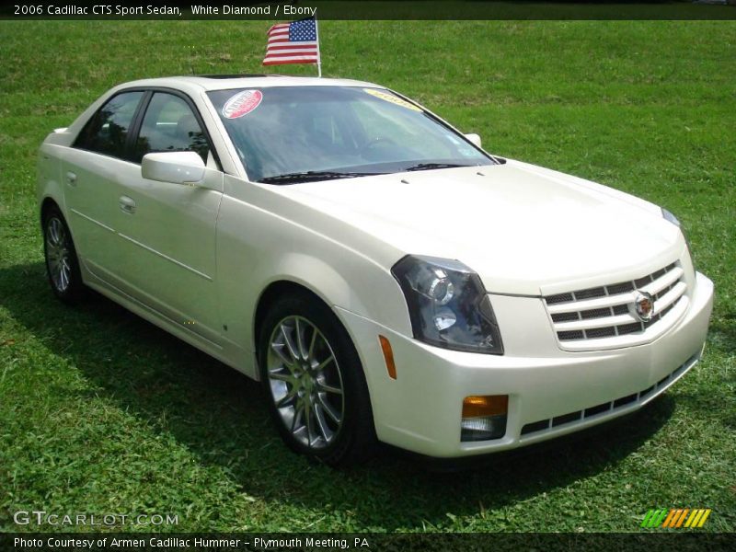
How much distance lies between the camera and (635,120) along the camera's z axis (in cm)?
1519

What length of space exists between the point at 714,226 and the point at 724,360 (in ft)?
12.3

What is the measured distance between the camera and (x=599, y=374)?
10.7 feet

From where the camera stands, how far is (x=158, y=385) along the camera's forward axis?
184 inches

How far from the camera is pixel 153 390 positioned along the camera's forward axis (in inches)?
181

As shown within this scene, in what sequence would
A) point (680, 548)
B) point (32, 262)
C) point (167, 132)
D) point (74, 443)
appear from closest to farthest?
point (680, 548) < point (74, 443) < point (167, 132) < point (32, 262)

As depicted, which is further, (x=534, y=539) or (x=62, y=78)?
(x=62, y=78)

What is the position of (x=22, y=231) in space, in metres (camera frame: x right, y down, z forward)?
(-3.50, -0.45, 8.58)

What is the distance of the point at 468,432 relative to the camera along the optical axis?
315 centimetres

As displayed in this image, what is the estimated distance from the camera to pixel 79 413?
4.29 metres

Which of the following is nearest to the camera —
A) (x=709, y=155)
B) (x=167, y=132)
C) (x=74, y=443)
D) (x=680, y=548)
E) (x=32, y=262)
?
(x=680, y=548)

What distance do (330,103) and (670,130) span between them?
436 inches

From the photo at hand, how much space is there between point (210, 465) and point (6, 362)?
193cm

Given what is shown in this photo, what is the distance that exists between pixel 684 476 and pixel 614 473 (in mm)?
290

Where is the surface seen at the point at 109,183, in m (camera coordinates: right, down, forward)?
(-1.54, -0.55, 5.04)

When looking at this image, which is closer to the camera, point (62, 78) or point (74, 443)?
point (74, 443)

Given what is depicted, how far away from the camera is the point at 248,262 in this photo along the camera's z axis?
3.84 m

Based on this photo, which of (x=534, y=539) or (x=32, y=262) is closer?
(x=534, y=539)

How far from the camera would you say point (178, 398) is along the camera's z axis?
4500 mm

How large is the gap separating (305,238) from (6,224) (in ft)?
21.0

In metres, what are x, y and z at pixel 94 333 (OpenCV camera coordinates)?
(-1.78, 0.37, 5.50)

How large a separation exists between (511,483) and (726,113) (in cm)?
1424

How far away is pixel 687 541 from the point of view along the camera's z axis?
3133mm
